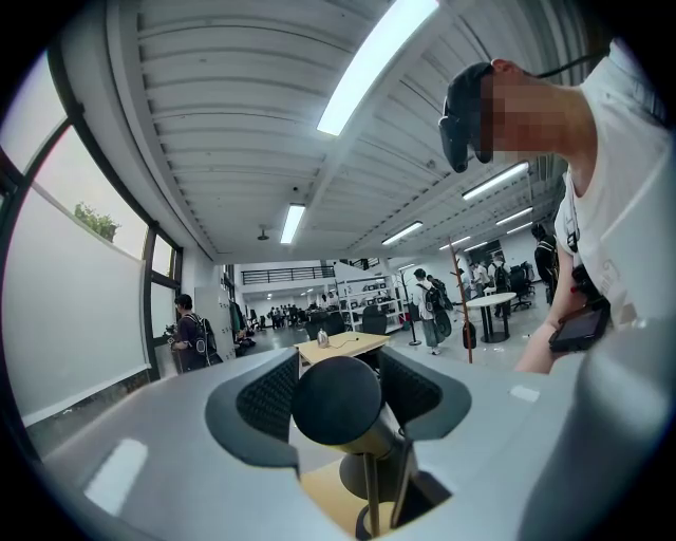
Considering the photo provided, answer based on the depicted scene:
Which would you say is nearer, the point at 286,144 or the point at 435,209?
the point at 286,144

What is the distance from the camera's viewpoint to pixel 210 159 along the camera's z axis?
1228mm

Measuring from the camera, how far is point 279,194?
6.996ft

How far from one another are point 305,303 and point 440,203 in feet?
16.828

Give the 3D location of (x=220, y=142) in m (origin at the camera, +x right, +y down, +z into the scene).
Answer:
(-1.143, -1.256, 1.093)

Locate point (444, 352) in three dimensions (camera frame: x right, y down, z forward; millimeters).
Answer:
(2063, 1588, 2542)

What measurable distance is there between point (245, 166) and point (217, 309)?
221.6 cm

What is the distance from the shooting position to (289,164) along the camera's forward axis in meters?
1.642

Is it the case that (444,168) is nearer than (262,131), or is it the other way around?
(262,131)

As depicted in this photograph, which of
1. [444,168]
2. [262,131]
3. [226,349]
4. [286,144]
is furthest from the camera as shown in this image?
[226,349]

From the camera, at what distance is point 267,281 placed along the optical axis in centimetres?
528.7

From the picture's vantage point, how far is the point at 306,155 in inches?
61.81

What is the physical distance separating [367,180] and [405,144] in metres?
0.738

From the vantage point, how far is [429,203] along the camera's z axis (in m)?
2.612

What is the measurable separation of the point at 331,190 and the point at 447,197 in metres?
2.386

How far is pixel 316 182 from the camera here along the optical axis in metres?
1.949

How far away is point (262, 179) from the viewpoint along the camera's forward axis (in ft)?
5.758
